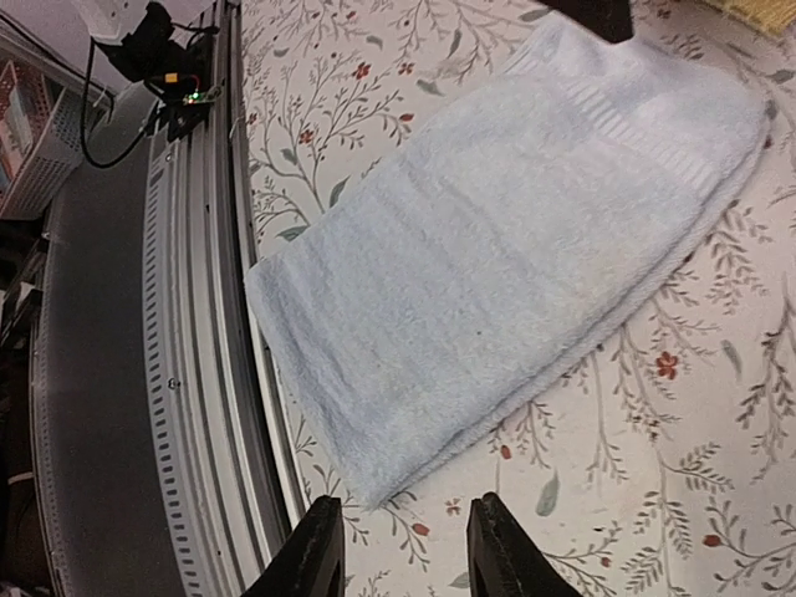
Along the gripper's pointing direction, would the light blue towel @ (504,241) lie beyond a 9 centimetres advance?
(a) Yes
(b) No
=> (a) Yes
sideways + vertical offset from gripper axis to the light blue towel
(a) 6 centimetres to the left, then 1 centimetre up
(b) 6 centimetres to the right, then 1 centimetre up
=> (b) 6 centimetres to the right, then 1 centimetre up
